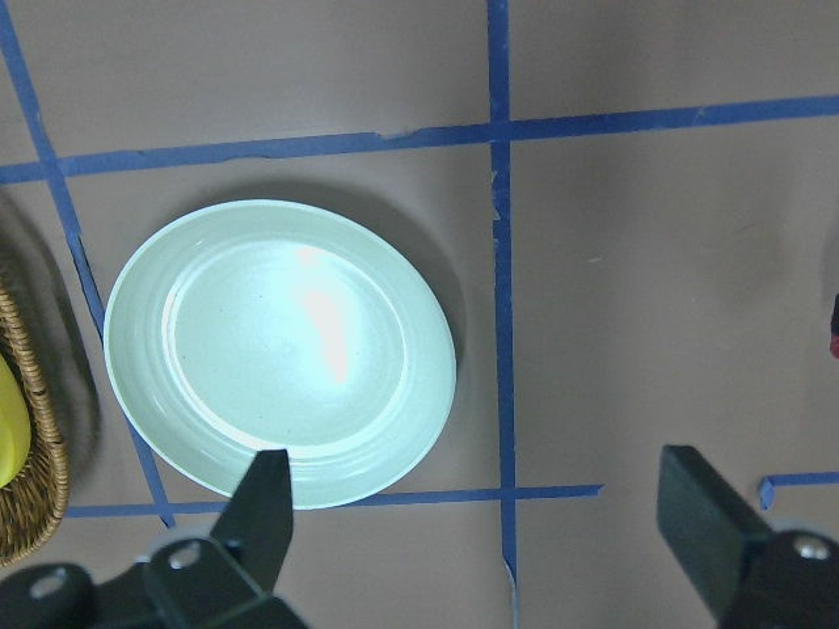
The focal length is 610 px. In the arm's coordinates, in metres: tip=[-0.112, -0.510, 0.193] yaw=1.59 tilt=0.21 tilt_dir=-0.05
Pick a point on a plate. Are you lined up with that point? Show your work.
Plate: at (269, 326)
Spot straight below the gripper: (461, 242)
Gap right in the picture ≈ -0.111 m
Gap up in the picture ≈ -0.048 m
Picture right, in the arm's axes = (cos(yaw), sin(yaw)) = (cos(1.59), sin(1.59)) = (-0.019, 1.000)
Picture up, in the arm's axes = (-sin(yaw), cos(yaw)) = (-1.000, -0.019)
Move = gap right × picture right + gap up × picture up = -0.111 × (-0.019, 1.000) + (-0.048) × (-1.000, -0.019) = (0.050, -0.110) m
Goal = tip + move = (-0.112, -0.510) + (0.050, -0.110) = (-0.062, -0.620) m
Length of the move = √(0.050² + (-0.110)²) = 0.121 m
Lined up (within 0.02 m)? 0.121 ≥ 0.02, so no
